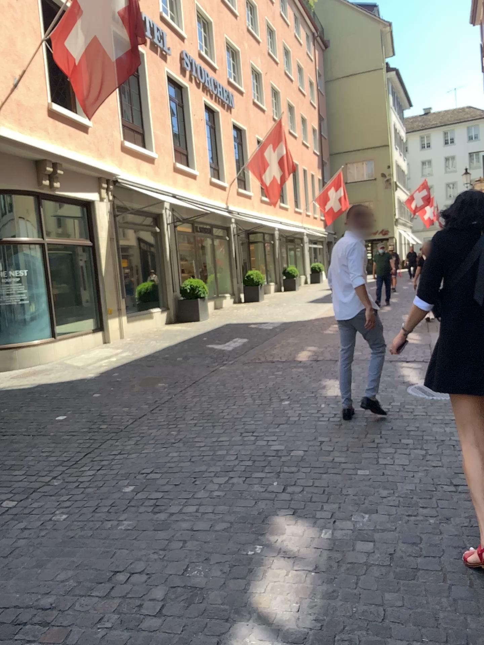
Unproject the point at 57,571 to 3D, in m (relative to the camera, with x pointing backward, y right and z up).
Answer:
(-2.54, -0.87, -1.18)

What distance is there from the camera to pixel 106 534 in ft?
9.39

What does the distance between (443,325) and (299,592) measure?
1294 mm

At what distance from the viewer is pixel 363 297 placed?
14.3 feet

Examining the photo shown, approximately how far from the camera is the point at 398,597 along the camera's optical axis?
2.15 m

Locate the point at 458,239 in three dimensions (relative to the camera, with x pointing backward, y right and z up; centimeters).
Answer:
(-243, 97, 37)

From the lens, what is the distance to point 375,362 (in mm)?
4379

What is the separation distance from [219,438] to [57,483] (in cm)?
124

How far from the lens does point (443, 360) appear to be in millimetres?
2408

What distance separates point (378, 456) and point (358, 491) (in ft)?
1.94

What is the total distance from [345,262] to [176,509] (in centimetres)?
228

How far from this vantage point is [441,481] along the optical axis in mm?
3195

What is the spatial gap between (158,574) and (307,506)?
3.05 feet

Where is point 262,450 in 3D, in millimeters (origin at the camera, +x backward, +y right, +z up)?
(-3918, 139, -946)

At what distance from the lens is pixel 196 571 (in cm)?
240

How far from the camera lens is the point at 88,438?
15.3ft

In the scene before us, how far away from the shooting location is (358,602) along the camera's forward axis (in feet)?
6.99
